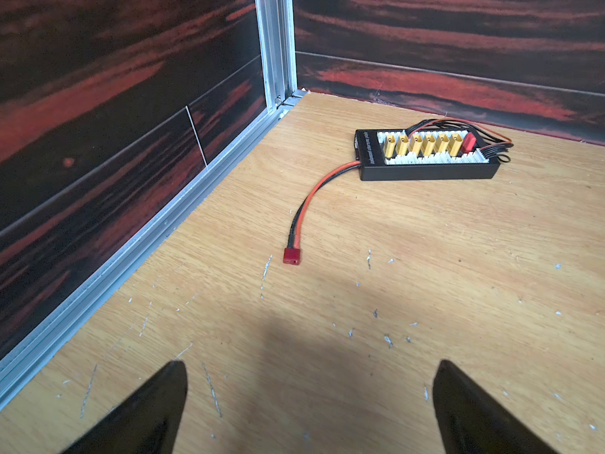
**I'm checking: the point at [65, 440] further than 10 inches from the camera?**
No.

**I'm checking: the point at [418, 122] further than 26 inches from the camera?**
No.

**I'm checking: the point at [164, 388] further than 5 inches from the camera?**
No.

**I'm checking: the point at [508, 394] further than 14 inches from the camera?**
No.

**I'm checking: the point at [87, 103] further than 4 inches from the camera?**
Yes.

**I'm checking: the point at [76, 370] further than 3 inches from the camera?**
Yes.

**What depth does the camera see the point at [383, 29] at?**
Approximately 13.2 inches.

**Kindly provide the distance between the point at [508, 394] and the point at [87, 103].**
14.5 inches or so.

